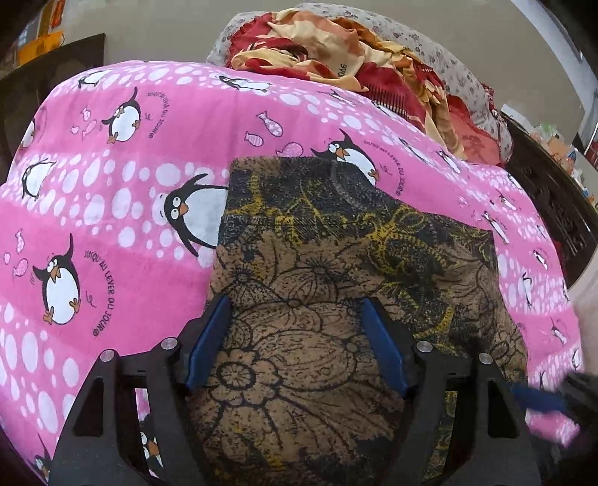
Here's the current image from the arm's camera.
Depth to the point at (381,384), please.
8.1 cm
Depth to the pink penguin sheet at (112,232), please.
11.3 cm
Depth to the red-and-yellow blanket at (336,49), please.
40.0 cm
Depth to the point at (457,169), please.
26.9 cm
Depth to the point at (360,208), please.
13.4 cm
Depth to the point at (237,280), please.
11.0 cm
